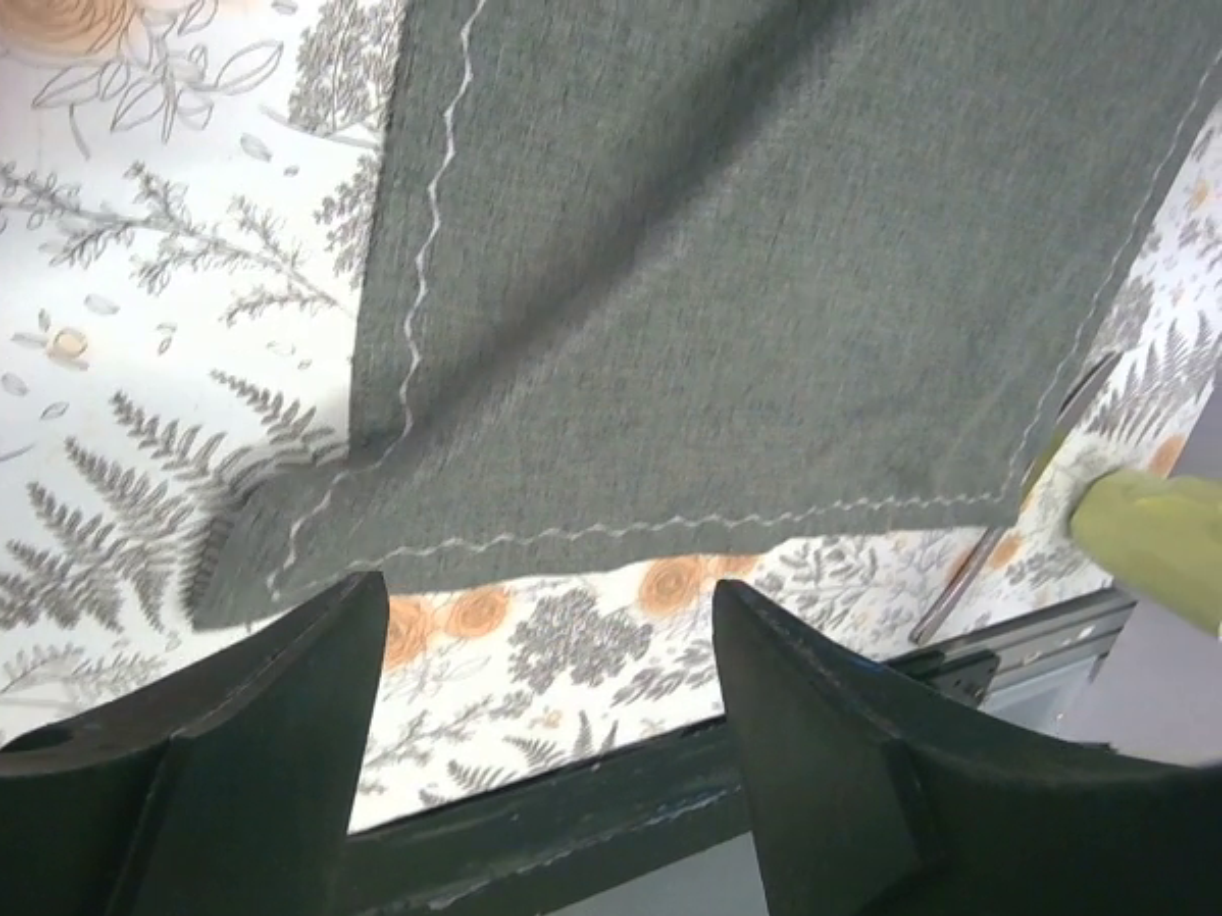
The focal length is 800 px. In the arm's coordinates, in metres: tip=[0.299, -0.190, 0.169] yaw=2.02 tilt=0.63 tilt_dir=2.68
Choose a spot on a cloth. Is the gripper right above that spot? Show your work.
Cloth: at (743, 274)
Going straight down, the gripper lands at: (323, 359)
Error right in the picture ≈ 0.173 m
Error up in the picture ≈ 0.009 m
Picture right, in the arm's axes = (cos(yaw), sin(yaw)) = (cos(2.02), sin(2.02)) = (-0.434, 0.901)
Picture up, in the arm's axes = (-sin(yaw), cos(yaw)) = (-0.901, -0.434)
Move = error right · picture right + error up · picture up = 0.173 · (-0.434, 0.901) + 0.009 · (-0.901, -0.434) = (-0.083, 0.152) m
Goal = tip + move = (0.299, -0.190) + (-0.083, 0.152) = (0.216, -0.038) m
Length of the move = √((-0.083)² + 0.152²) = 0.173 m
Lined up (within 0.02 m)? 0.173 ≥ 0.02, so no
